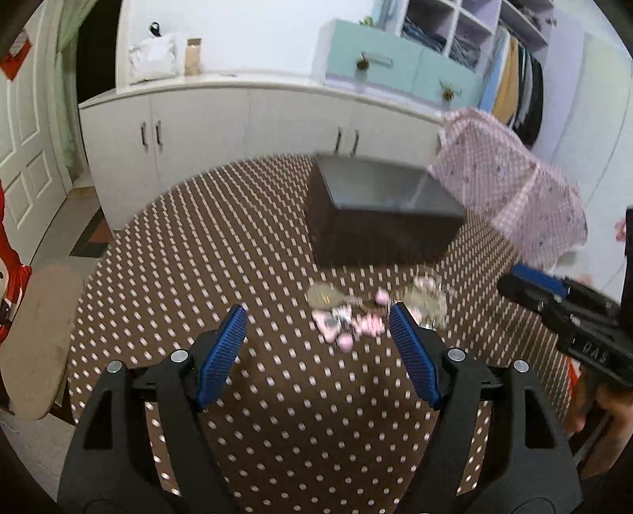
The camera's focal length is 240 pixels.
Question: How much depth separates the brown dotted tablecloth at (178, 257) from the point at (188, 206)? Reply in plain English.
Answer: It's 4.9cm deeper.

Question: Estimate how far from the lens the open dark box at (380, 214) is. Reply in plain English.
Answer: Around 17.9cm.

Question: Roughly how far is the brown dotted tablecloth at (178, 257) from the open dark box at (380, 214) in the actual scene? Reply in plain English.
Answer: Somewhere around 17.3cm.

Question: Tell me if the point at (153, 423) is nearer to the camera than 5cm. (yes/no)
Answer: No

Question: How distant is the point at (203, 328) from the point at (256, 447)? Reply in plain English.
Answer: 8.8cm or so.

